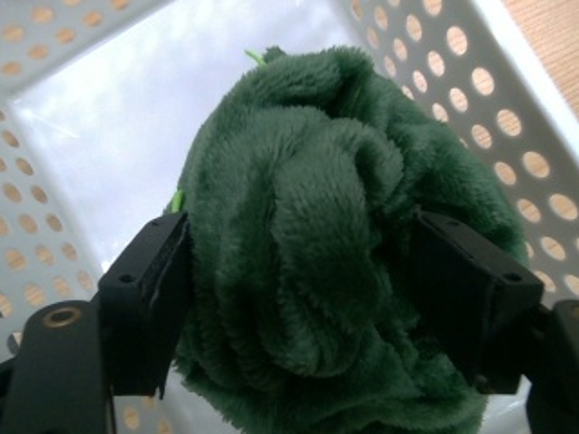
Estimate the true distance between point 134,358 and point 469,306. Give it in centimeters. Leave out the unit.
6.3

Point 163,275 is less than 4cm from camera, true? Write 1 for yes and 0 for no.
0

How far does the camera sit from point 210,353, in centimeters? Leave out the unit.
9.0

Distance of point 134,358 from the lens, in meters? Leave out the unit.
0.066

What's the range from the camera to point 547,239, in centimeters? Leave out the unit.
13.1

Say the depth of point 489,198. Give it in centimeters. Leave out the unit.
11.6

